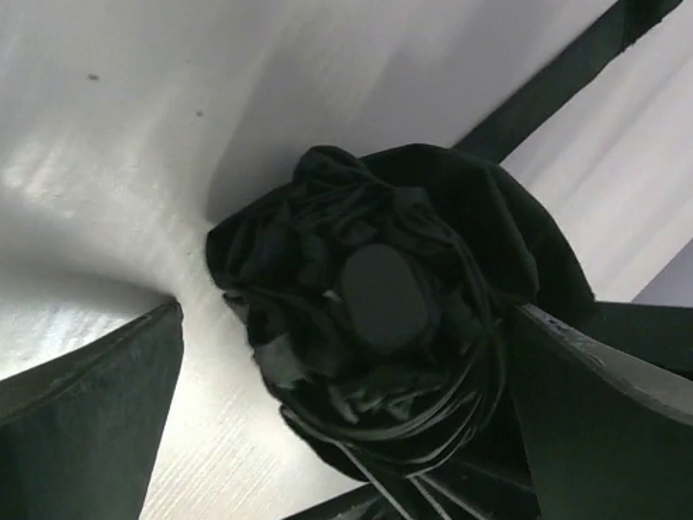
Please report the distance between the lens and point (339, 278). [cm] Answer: Approx. 11.2cm
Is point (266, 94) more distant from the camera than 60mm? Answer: Yep
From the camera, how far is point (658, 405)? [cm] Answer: Approx. 7.9cm
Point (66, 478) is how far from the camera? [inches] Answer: Approx. 3.6in
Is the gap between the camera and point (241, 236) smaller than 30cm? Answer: Yep
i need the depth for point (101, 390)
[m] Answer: Approx. 0.103m
